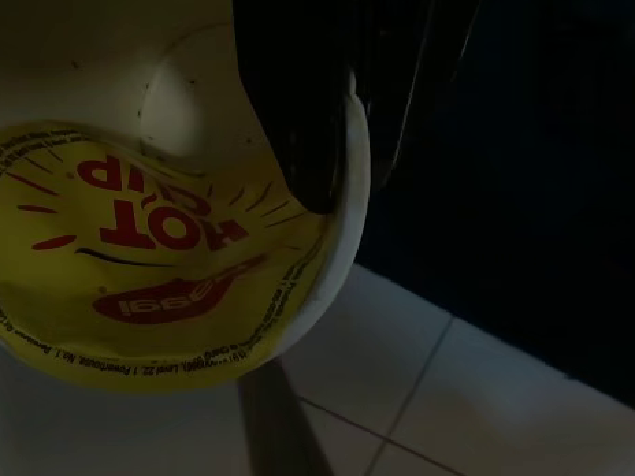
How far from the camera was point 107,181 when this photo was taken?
138mm

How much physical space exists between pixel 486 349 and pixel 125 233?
63.9 cm

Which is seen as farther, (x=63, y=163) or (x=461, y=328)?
(x=461, y=328)

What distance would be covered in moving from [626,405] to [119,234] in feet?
2.503

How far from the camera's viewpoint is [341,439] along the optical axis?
69.1 cm

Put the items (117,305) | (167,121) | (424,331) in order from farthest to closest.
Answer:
(424,331)
(167,121)
(117,305)

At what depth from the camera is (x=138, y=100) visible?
0.165 meters

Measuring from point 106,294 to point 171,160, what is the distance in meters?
0.069

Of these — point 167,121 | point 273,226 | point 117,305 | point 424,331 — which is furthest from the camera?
point 424,331

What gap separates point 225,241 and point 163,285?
2.2cm

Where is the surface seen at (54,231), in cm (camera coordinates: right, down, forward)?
(-5.9, -0.1, 11.9)

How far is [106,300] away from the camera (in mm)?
112

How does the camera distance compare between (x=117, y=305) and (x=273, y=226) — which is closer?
(x=117, y=305)

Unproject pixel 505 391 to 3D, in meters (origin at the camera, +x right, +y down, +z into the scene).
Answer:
(0.239, 0.197, 0.702)

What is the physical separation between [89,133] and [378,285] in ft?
1.809

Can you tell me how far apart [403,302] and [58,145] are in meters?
0.585

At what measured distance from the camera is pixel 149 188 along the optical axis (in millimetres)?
144

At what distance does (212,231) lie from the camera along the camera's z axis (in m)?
0.143

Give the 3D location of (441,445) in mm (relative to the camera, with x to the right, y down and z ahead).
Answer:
(159, 268, 701)

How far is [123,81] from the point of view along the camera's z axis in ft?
0.526

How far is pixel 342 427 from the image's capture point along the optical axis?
69.1cm

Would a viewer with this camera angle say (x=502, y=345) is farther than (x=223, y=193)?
Yes

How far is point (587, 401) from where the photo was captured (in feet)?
2.323
